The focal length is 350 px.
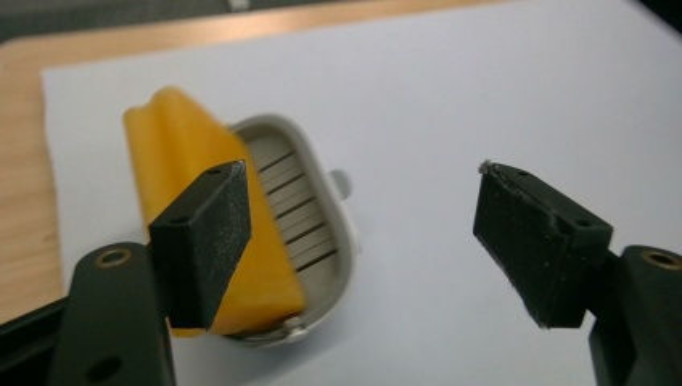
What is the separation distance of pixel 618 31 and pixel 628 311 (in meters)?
0.55

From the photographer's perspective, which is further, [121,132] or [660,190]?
[660,190]

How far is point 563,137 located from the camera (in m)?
0.32

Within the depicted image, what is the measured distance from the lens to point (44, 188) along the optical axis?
229 mm

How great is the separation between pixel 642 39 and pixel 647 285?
1.838ft

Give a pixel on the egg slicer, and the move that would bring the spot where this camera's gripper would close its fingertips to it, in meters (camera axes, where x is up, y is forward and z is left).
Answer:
(303, 205), offset (-0.012, 0.098, 0.027)

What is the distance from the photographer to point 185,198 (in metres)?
0.08

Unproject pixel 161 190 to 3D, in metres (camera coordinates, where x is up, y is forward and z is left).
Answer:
(0.001, 0.147, 0.076)

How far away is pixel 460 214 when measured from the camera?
0.870 feet

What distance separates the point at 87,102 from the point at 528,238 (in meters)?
0.30

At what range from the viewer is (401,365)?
20.6 cm

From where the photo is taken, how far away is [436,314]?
22.5cm

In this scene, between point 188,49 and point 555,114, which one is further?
point 555,114

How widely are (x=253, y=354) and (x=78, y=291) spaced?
0.501ft

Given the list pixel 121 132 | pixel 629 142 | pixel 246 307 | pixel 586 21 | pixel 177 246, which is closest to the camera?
pixel 177 246

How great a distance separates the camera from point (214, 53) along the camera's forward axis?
0.30m

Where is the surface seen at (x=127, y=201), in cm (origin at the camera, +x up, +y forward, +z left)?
(-0.6, 22.7, 14.0)

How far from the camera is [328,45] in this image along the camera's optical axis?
1.093 ft
